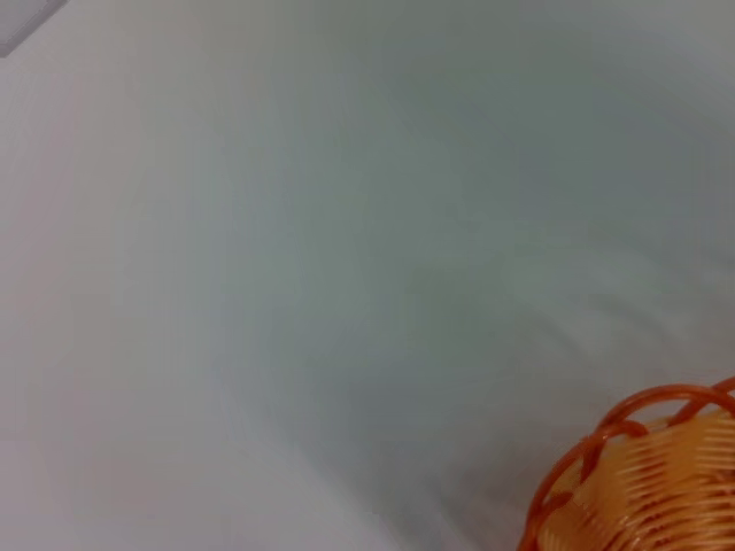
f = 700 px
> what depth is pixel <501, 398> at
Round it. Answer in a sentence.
In this image, the depth of pixel <501, 398> is roughly 9 inches.
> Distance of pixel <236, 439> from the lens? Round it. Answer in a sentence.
The scene depth at pixel <236, 439> is 9 inches.
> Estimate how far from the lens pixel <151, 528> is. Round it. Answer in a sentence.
In this image, the depth of pixel <151, 528> is roughly 8 inches.
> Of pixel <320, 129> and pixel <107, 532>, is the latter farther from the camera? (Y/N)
N
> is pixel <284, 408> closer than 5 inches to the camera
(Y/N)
N
